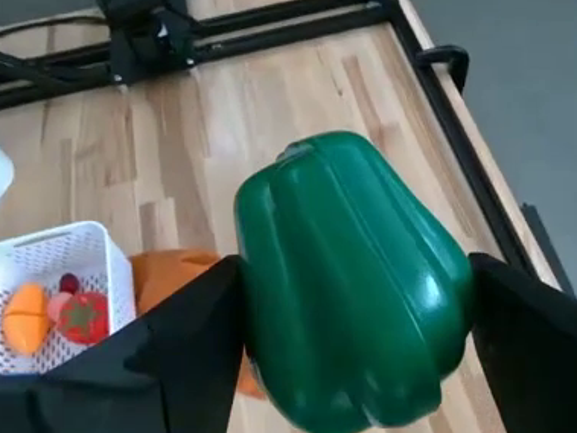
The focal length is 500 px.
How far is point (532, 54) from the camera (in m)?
1.911
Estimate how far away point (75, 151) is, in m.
0.682
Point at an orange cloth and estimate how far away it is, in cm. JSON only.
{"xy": [169, 267], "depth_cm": 53.9}
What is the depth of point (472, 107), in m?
1.780
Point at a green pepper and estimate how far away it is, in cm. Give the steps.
Location: (355, 264)
Edge pixels: (342, 133), (369, 425)
Apparent size = √((369 - 342)² + (425 - 133)²) = 293 px
Physical size ≈ 5.3 cm
Depth = focal length × physical size / apparent size = 500 × 5.3 / 293 = 9.0 cm
